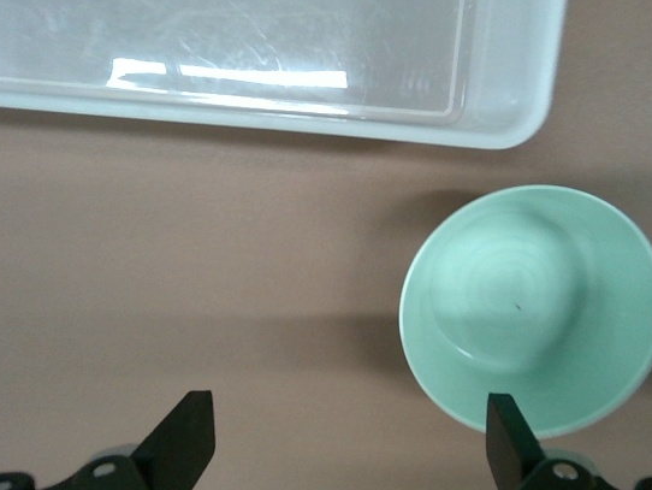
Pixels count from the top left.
Is the bowl at column 537, row 299 leftward or rightward of the gripper?
A: right B: left
A
If the gripper moves 48 mm in the direction it points, is it still short of the bowl at column 537, row 299, or not?
A: No B: Yes
B
I'd like to know the vertical offset, gripper frame, from my fingers' line to the bowl at column 537, row 299.
A: 24 mm up B: 24 mm down
A
